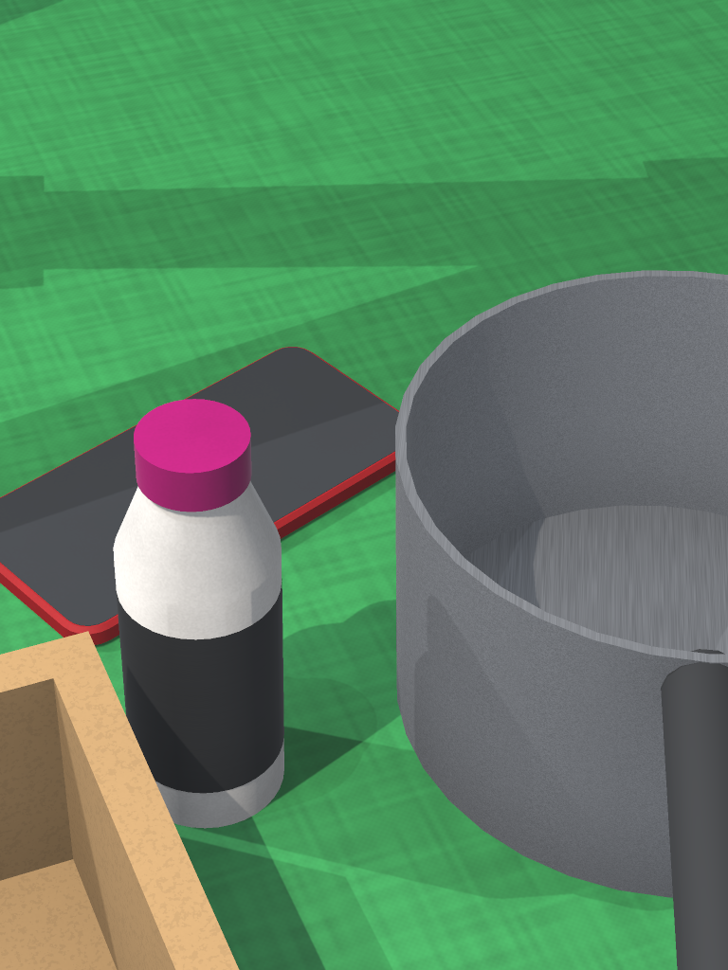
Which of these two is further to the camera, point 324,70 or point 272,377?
point 324,70

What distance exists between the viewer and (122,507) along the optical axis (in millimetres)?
729

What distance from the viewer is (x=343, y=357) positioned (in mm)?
806

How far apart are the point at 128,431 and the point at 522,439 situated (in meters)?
0.14

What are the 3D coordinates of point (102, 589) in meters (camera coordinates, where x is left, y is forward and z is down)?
(0.082, 0.699, 0.033)

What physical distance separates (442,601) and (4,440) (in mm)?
226

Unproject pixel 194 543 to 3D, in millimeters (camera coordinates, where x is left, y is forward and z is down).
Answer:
(43, 573, 15)

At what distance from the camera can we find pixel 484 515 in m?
0.72

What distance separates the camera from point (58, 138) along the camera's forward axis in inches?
36.04

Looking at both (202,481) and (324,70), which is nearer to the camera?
(202,481)

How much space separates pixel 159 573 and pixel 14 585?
138mm

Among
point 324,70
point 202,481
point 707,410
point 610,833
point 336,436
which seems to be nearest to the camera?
point 202,481

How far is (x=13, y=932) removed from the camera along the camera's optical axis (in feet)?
1.98

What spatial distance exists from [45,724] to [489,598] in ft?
0.40

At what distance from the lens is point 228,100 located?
37.00 inches

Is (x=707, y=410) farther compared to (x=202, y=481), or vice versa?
(x=707, y=410)

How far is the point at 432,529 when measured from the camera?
59.3 cm

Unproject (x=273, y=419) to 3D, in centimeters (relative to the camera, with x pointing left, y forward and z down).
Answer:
(3.1, 76.5, -2.3)

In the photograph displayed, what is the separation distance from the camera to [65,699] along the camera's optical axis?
0.57 m

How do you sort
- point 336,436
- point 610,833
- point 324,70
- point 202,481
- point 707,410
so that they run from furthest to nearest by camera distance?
point 324,70 → point 336,436 → point 707,410 → point 610,833 → point 202,481

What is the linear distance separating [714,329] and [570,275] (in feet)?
0.52

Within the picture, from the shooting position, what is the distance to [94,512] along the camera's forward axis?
0.73m

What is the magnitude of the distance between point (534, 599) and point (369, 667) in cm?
5.9
